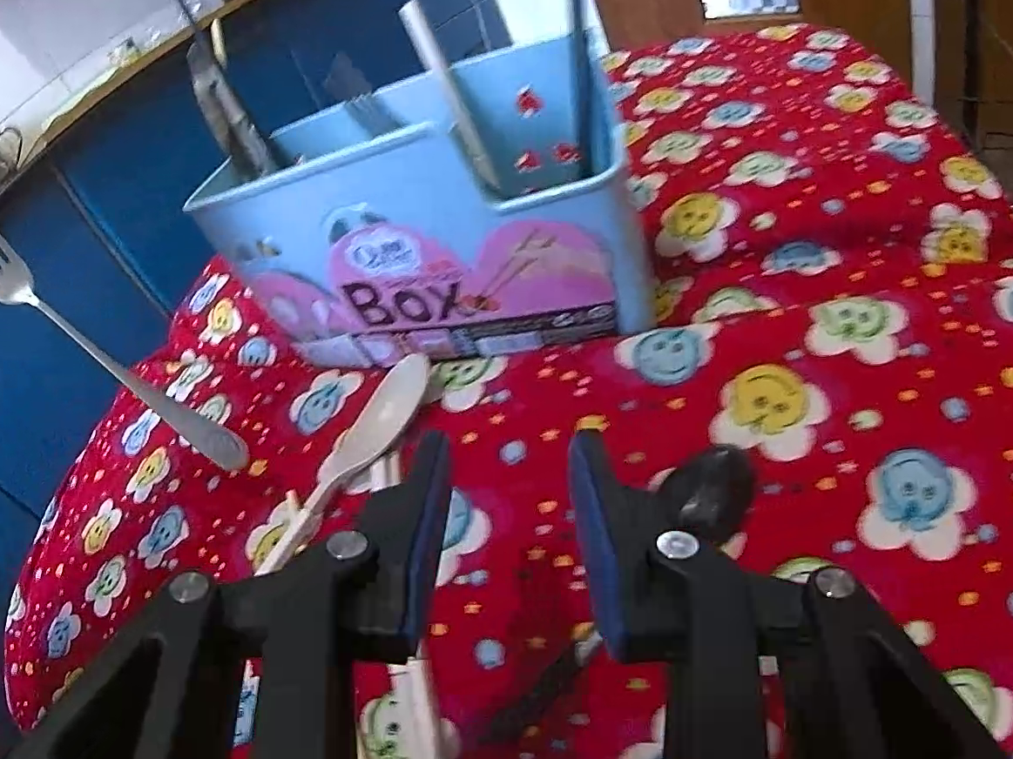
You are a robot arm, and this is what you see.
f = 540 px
The range from the camera to the spoon near 396,399 is twenty-two centimetres.
From the metal fork near 226,453 to the pale blue plastic utensil box near 376,250 it is ten centimetres.
The z-distance from the camera to the pale blue plastic utensil box near 376,250 is twenty centimetres.
